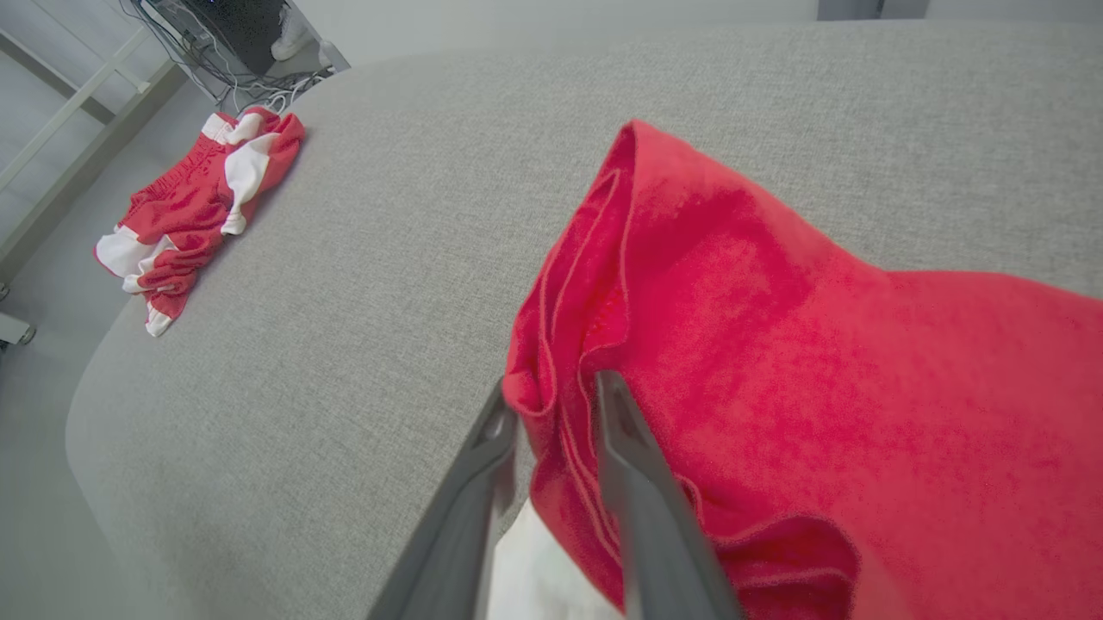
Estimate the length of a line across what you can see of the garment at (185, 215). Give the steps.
Physical span ~ 18.9 cm
Edge pixels: (128, 291), (266, 110)
Span in pixels = sqrt((266 - 128)**2 + (291 - 110)**2) = 228 px
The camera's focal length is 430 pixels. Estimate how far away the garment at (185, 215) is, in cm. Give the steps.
Distance from the camera = focal length * physical span / span in pixels = 430 * 18.9 / 228 = 35.6 cm
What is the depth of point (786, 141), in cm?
19.1
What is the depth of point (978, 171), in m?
0.155
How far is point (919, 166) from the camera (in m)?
0.164
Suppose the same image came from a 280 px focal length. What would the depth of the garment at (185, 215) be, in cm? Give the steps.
Distance from the camera = focal length * physical span / span in pixels = 280 * 18.9 / 228 = 23.2 cm
